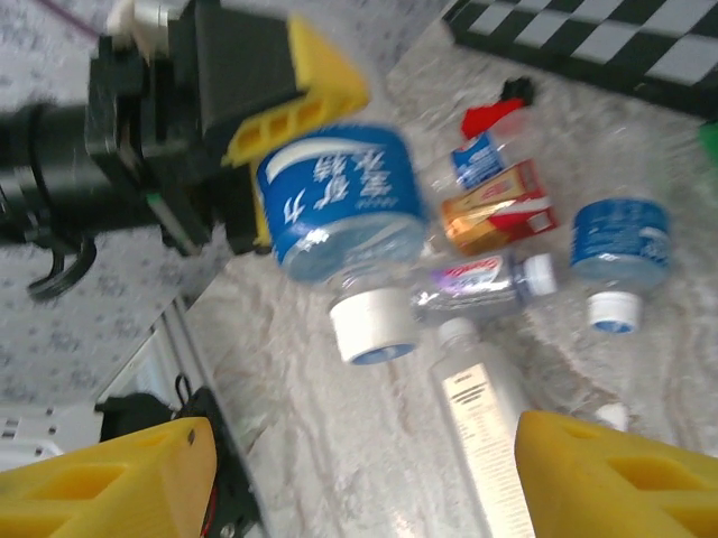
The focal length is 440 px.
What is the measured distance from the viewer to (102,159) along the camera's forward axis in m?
0.14

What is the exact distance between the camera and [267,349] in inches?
21.55

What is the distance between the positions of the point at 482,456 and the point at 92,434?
0.34m

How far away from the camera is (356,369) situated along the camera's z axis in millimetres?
456

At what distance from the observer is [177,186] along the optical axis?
0.528ft

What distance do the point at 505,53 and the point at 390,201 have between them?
0.45 metres

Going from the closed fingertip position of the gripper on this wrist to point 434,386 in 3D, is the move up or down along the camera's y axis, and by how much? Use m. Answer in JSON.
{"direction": "down", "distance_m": 0.071}

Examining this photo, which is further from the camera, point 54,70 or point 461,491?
point 54,70

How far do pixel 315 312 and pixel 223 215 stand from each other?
31.9cm

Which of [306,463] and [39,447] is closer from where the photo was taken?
[39,447]

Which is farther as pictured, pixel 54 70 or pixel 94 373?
pixel 94 373

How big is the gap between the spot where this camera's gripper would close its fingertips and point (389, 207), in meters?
0.09

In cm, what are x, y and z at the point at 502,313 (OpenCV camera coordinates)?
(11.8, 3.6, 36.4)

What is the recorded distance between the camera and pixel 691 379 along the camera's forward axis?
0.959 feet

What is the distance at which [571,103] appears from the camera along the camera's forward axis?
1.470ft

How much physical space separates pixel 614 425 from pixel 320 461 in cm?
26.4

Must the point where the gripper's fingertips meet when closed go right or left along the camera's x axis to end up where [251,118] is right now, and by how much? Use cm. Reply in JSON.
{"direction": "left", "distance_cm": 3.8}

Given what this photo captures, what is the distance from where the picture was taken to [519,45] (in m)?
0.47

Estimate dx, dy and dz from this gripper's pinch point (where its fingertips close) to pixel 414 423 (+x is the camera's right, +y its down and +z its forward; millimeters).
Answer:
(47, 103, 299)

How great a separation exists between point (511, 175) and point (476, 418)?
8.09 inches

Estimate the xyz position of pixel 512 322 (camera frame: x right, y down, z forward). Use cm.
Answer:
(13.3, 4.6, 38.3)

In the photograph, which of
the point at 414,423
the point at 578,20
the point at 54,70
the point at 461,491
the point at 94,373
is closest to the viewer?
the point at 461,491

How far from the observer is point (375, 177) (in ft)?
0.53

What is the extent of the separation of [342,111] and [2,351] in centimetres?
71.0

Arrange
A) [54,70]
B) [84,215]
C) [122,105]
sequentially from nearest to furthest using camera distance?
1. [122,105]
2. [84,215]
3. [54,70]

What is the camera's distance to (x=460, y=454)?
12.11 inches

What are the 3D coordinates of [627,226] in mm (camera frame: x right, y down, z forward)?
(184, -29, 299)
